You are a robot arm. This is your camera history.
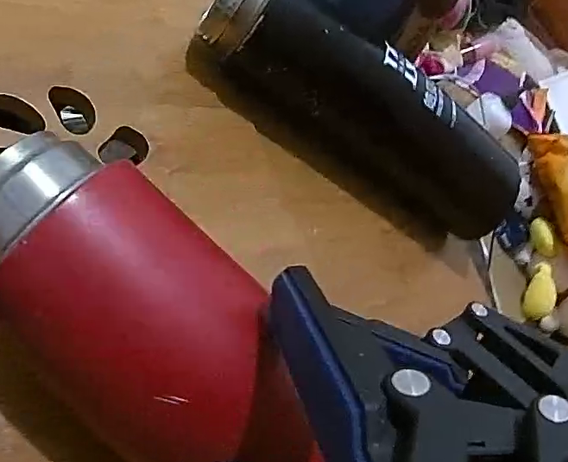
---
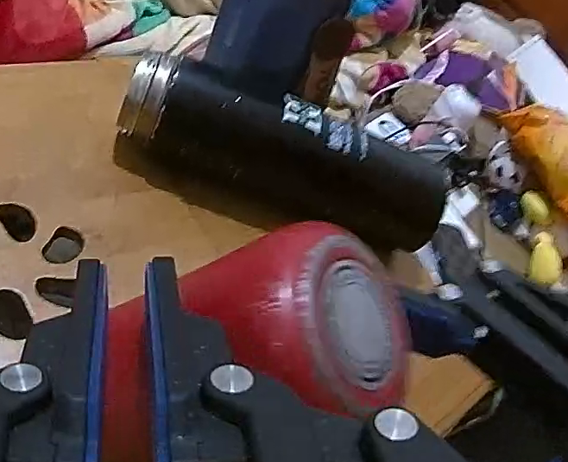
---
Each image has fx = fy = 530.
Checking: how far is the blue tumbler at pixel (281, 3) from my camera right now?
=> 28.8 centimeters
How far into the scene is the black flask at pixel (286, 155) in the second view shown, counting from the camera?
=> 29.9 centimeters
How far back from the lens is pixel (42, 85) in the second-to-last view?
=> 19.7 centimeters
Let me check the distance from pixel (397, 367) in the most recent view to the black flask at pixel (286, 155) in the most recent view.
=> 18.7 centimeters
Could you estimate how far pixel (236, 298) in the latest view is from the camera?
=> 11.7 centimeters
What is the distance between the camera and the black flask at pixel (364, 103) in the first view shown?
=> 26.4 centimeters
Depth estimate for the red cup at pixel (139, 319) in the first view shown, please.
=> 11.1 centimeters
